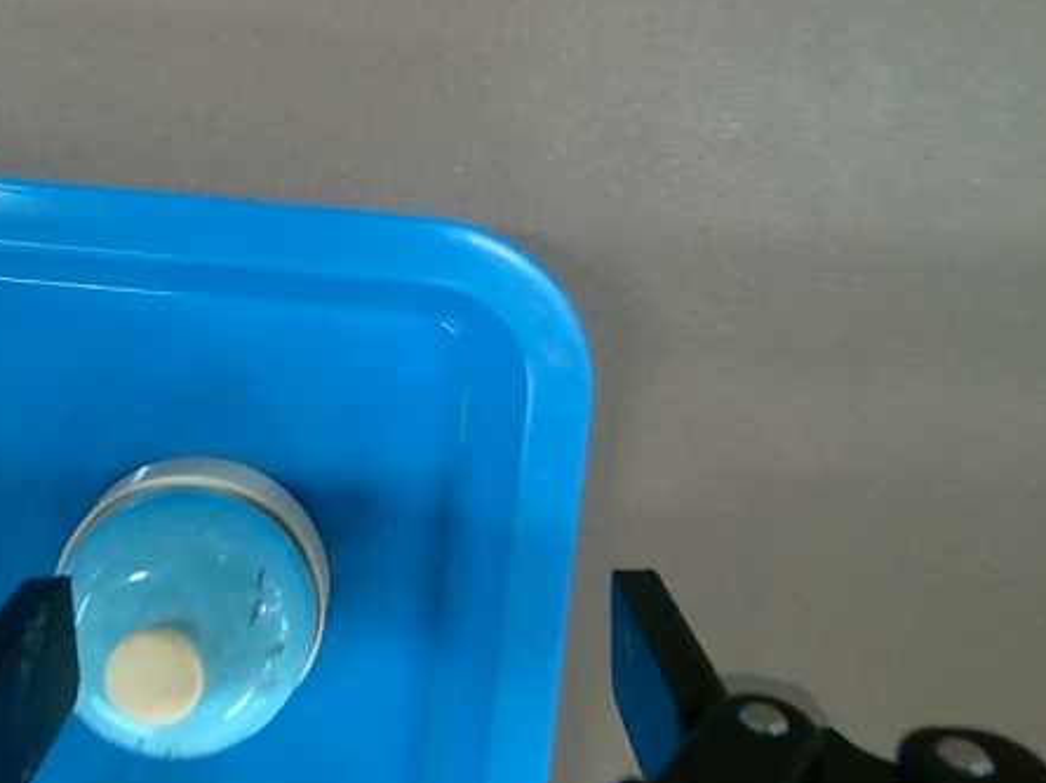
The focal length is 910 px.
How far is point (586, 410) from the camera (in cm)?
19.3
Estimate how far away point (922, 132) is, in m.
0.221
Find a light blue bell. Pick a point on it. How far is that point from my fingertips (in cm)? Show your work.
Where the fingertips would meet: pixel (342, 589), depth ≈ 16.4 cm
Light blue bell: pixel (196, 605), depth ≈ 18.6 cm
Forward = object depth - fingertip depth = 18.6 - 16.4 = 2.2 cm
Right of the fingertips ≈ -3.1 cm
Down from the fingertips ≈ 1.1 cm
Distance = √(forward² + right² + down²) = √(2.2² + (-3.1)² + 1.1²) = 4.0 cm
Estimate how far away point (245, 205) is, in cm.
18.6
